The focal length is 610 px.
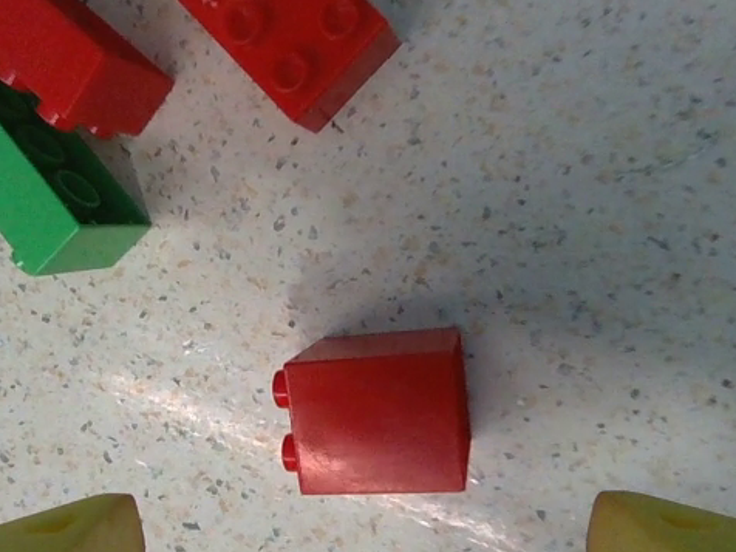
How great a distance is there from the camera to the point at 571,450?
0.15 metres

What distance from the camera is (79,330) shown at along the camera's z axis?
18.2 cm

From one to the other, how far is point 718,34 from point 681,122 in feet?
0.07

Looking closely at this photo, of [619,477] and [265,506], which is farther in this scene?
[265,506]

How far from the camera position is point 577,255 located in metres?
0.15

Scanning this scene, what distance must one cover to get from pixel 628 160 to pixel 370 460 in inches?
3.69

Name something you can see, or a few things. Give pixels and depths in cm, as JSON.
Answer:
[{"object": "green brick", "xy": [11, 155], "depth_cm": 14.6}, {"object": "small red brick", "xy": [376, 410], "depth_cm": 13.3}, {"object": "long red brick", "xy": [20, 23], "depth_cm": 14.3}]

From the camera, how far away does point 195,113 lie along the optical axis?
0.553 feet

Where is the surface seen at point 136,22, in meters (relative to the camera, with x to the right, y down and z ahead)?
(-0.065, -0.071, 0.170)

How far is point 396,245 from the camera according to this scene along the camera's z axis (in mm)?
160

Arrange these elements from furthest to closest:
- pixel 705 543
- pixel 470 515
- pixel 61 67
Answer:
pixel 470 515 > pixel 61 67 > pixel 705 543

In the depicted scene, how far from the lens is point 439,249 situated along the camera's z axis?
0.16 metres

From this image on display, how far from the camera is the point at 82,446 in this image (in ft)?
0.61

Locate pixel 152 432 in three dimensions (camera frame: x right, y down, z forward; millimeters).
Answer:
(-65, 47, 180)

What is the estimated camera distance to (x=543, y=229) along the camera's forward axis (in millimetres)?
153

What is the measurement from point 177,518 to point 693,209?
0.547ft

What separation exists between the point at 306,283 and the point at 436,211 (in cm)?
4.0
